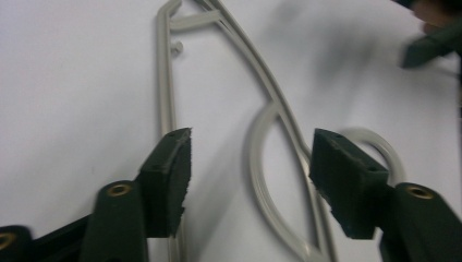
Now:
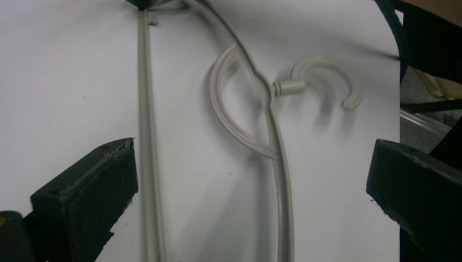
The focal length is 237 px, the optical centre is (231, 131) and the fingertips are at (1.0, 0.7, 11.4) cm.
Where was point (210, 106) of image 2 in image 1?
[250, 185]
